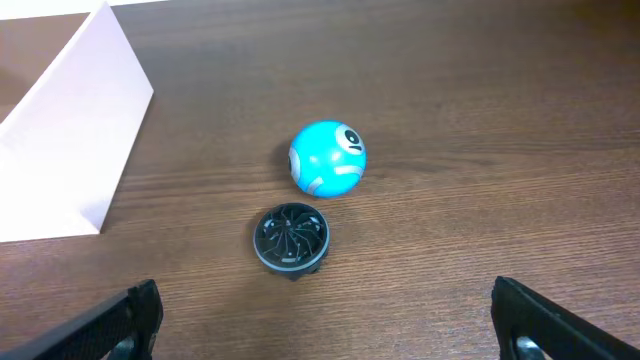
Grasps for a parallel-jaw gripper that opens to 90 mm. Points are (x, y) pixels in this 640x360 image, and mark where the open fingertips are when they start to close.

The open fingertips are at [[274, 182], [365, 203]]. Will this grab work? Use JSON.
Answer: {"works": false, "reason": "slips"}

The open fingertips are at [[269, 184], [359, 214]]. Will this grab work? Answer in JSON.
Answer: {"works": false, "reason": "slips"}

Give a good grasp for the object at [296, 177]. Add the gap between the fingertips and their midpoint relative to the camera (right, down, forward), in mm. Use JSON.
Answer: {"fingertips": [[274, 162], [382, 173]], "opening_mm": 86, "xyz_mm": [8, -8, 256]}

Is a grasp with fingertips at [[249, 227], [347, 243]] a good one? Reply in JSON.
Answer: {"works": true}

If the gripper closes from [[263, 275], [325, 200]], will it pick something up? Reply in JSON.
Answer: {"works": false, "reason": "blocked"}

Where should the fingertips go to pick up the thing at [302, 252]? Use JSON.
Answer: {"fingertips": [[243, 257], [343, 234]]}

